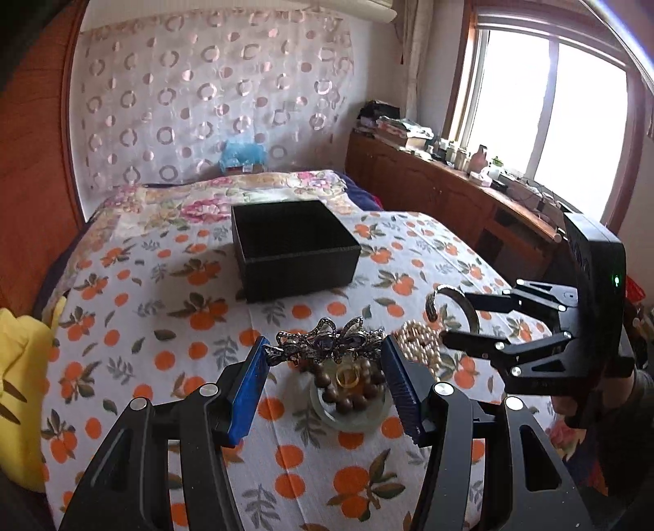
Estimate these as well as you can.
The straight-line distance between the surface at (453,192) and the surface at (502,143) is 2.5 feet.
The surface at (180,174) lies at a distance from the surface at (524,178) of about 8.4 feet.
Checking the surface at (502,143) against the surface at (357,454), the farther from the camera turns out to be the surface at (502,143).
The distance between the camera and the surface at (180,174) comes out to 5.4 feet.
The direct distance between the surface at (528,210) and the surface at (141,207) works out to 6.8 feet.
Between the surface at (141,207) and the surface at (528,210), the one that lies farther from the camera is the surface at (528,210).
The camera sees the surface at (524,178) at a depth of 4.0 feet.
